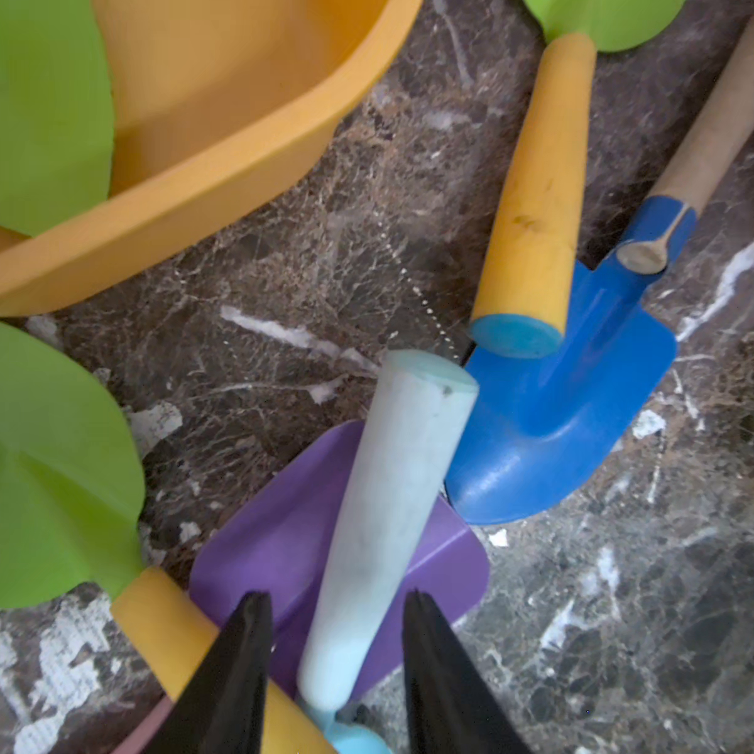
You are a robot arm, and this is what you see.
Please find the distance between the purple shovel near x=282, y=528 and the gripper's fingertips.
40 mm
